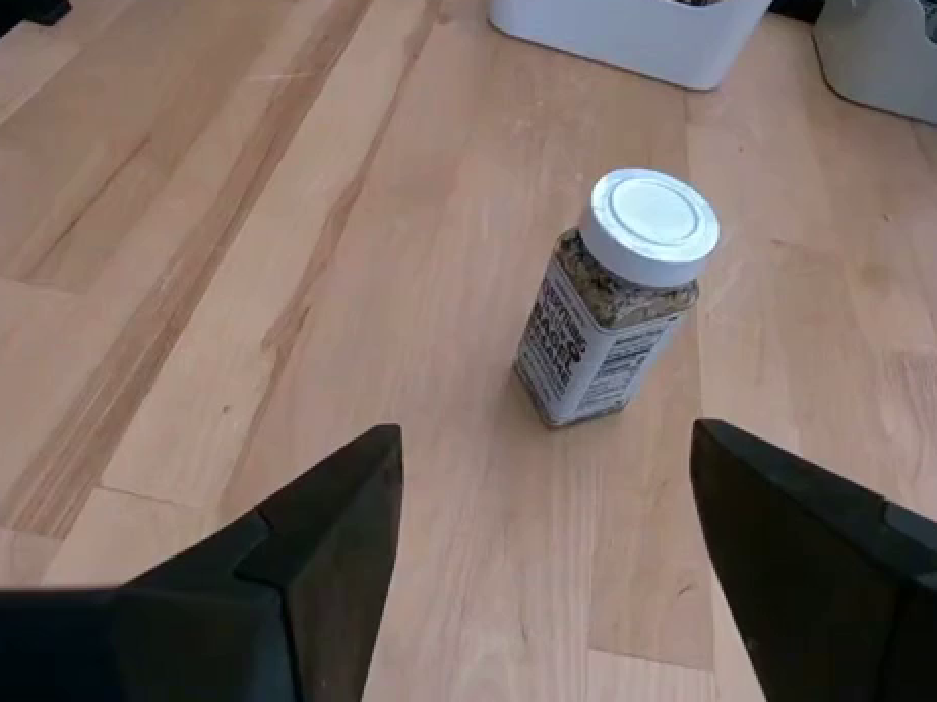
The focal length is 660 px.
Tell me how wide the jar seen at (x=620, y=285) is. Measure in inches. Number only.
2.0
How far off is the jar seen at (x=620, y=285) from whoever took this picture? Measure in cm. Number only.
22.0
